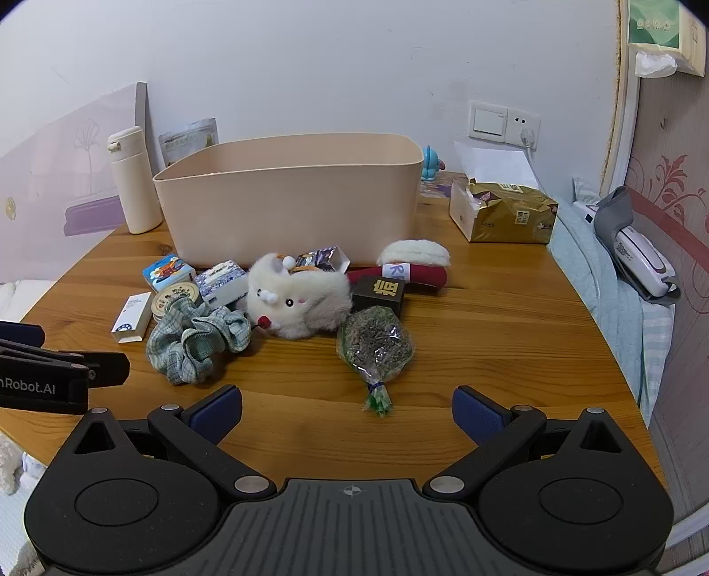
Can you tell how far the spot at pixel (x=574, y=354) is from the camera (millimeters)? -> Its depth is about 244 mm.
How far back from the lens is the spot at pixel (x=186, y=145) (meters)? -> I'd estimate 0.479 m.
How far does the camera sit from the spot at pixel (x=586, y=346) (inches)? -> Looks like 9.9 in.
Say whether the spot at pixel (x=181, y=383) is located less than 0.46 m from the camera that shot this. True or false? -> true
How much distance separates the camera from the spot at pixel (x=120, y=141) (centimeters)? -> About 35.2 cm from the camera.
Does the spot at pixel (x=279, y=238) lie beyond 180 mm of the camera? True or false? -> true
